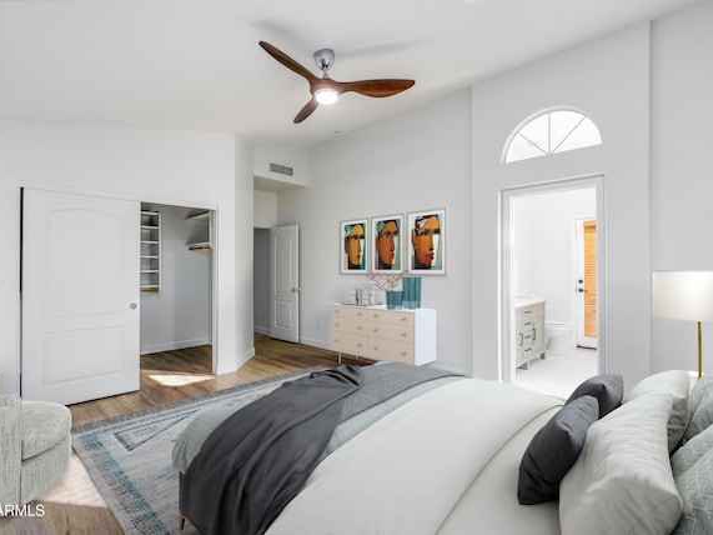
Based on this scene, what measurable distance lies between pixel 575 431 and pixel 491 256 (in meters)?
2.99

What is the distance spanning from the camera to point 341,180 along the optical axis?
569 centimetres

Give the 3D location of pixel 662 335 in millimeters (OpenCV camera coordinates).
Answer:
(2366, 527, 3101)

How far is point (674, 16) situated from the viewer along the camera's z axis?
3.02m

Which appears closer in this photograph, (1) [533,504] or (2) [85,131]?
(1) [533,504]

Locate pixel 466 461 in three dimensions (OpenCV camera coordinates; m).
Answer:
(0.36, 0.64, 1.32)

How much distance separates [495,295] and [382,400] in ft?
7.93

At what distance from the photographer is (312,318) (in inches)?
240

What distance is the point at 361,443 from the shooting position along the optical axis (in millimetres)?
1466

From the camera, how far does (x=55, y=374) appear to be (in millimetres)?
3513

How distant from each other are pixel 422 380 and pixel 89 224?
3358 millimetres

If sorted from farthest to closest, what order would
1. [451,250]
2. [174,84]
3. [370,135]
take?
[370,135] → [451,250] → [174,84]

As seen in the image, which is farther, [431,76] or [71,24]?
[431,76]

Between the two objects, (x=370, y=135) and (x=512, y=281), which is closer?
(x=512, y=281)

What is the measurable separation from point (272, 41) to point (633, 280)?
10.7 feet

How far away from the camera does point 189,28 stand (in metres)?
2.48

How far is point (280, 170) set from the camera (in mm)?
5858

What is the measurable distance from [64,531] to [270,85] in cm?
328

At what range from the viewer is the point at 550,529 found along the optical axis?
3.47ft

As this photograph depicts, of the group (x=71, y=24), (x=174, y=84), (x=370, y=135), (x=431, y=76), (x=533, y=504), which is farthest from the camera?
(x=370, y=135)

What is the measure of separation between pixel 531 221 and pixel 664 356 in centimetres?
166

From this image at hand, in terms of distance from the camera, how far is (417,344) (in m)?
4.28

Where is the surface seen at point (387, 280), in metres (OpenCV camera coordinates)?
(0.39, 0.17, 5.02)
